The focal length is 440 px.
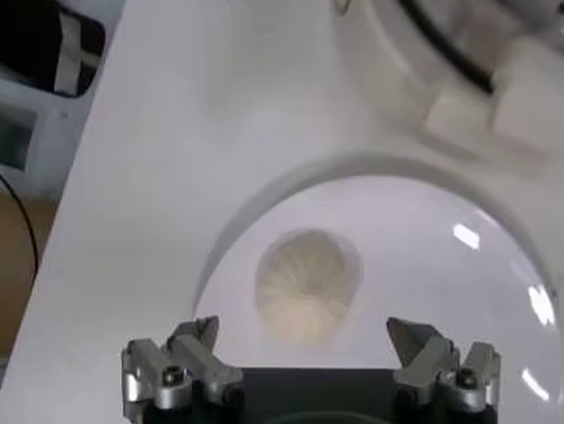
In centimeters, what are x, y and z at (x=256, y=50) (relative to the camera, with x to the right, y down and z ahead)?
(-2.4, -14.7, 40.9)

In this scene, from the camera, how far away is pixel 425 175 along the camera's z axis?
15.88 inches

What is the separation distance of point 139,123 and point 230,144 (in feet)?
0.271

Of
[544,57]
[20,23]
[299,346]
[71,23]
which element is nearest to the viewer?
[544,57]

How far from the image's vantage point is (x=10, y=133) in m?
0.906

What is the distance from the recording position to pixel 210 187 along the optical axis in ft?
1.294

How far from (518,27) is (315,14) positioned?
24.3 centimetres

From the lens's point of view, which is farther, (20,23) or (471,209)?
(20,23)

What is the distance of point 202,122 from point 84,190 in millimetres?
119

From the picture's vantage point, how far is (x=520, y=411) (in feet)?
1.236

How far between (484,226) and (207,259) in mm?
243

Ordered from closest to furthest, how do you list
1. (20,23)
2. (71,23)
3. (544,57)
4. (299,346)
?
(544,57), (299,346), (20,23), (71,23)

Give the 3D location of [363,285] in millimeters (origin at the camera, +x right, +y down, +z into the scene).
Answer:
(70, 64, 384)

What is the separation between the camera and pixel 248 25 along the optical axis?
41.1 centimetres

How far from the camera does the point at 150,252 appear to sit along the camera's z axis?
0.386m

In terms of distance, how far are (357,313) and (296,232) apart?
0.089 m

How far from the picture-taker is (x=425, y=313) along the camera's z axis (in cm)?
38.5

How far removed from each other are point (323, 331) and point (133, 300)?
6.56 inches

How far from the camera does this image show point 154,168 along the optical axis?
1.291 ft

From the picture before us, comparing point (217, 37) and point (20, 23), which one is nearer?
point (217, 37)

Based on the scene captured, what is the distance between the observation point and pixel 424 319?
0.384 m

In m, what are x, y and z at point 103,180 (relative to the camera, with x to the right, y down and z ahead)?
(-0.157, -0.027, 0.390)

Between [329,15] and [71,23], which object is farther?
[71,23]
